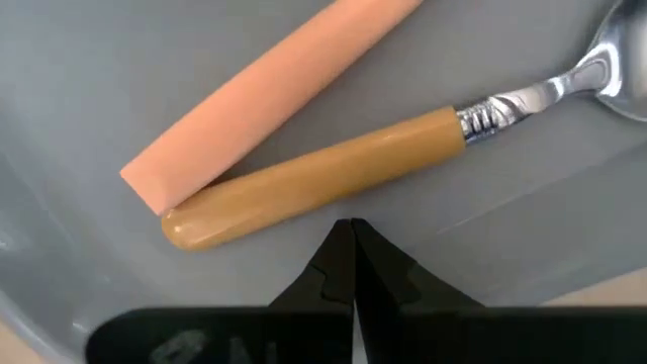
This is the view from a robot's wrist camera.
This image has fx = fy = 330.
### For my lab report, what is the width of the orange handle at (244, 205) in millimetres?
16

### What's the real length of the orange handle at (244, 205), longest dimension in millimetres?
92

### How far does the camera sit from the orange handle at (244, 205) in millimetres?
97

